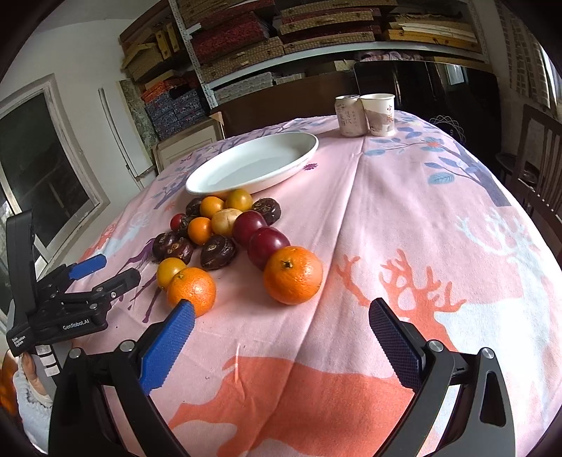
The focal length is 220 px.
Question: The tangerine seen at (293, 273) less wide than 2 centimetres? Reply YES or NO.
Answer: NO

Question: How far away does the tangerine seen at (293, 273) sit from the point where this was shot?
Answer: Around 14.7 centimetres.

Question: Say the depth of the can seen at (350, 111).
Answer: The depth is 37.4 centimetres.

